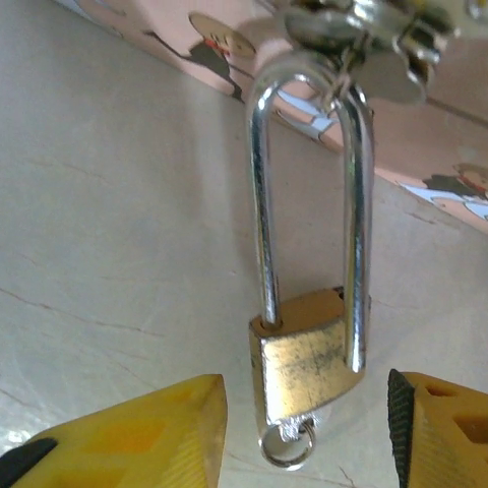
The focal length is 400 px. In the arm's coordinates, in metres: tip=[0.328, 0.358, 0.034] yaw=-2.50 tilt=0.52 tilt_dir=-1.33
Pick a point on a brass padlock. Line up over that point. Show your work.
Brass padlock: pixel (308, 340)
Going straight down, the gripper lands at: (308, 396)
Error right in the picture ≈ -0.001 m
Error up in the picture ≈ 0.015 m
Picture right, in the arm's axes = (cos(yaw), sin(yaw)) = (cos(-2.50), sin(-2.50)) = (-0.801, -0.598)
Picture up, in the arm's axes = (-sin(yaw), cos(yaw)) = (0.598, -0.801)
Move = error right · picture right + error up · picture up = -0.001 · (-0.801, -0.598) + 0.015 · (0.598, -0.801) = (0.010, -0.011) m
Goal = tip + move = (0.328, 0.358) + (0.010, -0.011) = (0.338, 0.347) m
Length of the move = √(0.010² + (-0.011)²) = 0.015 m
Lined up to begin with (within 0.02 m)? 0.015 < 0.02, so yes
